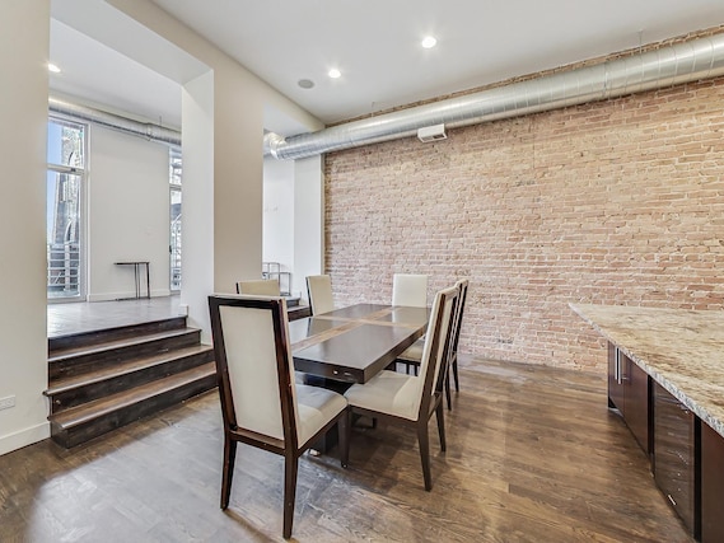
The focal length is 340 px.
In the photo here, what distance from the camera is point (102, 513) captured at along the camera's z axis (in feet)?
5.32

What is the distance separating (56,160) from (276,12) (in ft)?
14.1

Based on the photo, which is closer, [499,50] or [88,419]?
[88,419]

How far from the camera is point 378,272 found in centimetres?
496

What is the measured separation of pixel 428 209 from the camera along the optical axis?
459 centimetres

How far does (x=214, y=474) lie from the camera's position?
1.92 m

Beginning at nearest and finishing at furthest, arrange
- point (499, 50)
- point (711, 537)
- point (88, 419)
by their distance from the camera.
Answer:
point (711, 537)
point (88, 419)
point (499, 50)

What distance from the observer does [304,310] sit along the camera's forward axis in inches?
189

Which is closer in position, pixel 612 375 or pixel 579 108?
pixel 612 375

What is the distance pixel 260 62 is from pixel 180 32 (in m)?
0.83

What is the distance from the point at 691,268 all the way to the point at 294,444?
4.04 meters

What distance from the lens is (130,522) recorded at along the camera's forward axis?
61.7 inches

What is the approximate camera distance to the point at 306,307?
4.97 metres

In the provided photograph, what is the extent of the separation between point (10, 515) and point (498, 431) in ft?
9.11

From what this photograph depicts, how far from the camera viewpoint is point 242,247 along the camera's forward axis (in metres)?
3.78

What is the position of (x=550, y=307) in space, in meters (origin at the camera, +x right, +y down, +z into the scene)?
(2.18, 0.41, 3.90)

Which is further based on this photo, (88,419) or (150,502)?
(88,419)

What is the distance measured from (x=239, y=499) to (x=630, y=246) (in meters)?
4.14

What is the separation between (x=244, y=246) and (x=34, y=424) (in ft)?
7.28

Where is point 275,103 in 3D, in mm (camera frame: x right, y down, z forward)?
(-1093, -2117, 4237)

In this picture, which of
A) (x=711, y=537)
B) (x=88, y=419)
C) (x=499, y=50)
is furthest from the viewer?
(x=499, y=50)

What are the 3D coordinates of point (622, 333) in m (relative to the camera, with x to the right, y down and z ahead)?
(1.39, 0.33, 1.79)

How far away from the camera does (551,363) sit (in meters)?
3.89
